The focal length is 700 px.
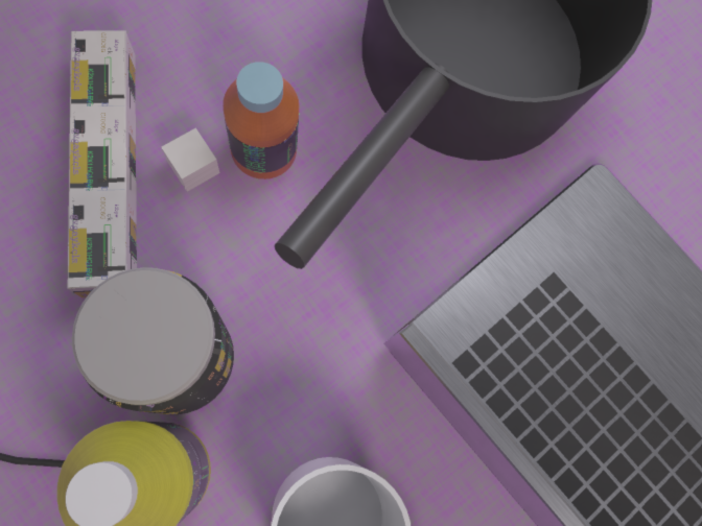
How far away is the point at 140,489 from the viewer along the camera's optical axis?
35.4 cm

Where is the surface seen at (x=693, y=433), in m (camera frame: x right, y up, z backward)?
(0.261, -0.130, -0.533)

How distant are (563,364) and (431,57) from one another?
275 mm

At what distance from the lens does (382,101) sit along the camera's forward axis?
57.2cm

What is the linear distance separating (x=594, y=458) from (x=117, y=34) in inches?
18.93

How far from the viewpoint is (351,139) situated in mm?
575

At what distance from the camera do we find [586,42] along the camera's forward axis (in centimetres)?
59.6

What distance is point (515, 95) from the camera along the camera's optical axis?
59.4cm

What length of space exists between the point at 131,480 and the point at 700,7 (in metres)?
0.619

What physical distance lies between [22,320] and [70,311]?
0.034m

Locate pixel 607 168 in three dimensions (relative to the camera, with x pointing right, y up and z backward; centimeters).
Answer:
(21.3, 7.8, -57.9)

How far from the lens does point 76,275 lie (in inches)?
19.34

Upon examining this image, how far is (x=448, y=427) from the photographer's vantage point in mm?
529

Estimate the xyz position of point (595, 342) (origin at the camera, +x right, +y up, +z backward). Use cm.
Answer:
(19.0, -6.2, -54.2)

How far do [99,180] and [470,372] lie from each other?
30.6 cm

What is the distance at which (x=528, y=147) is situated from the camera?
1.880 feet

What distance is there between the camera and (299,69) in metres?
0.584

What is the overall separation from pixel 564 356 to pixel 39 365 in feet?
1.281
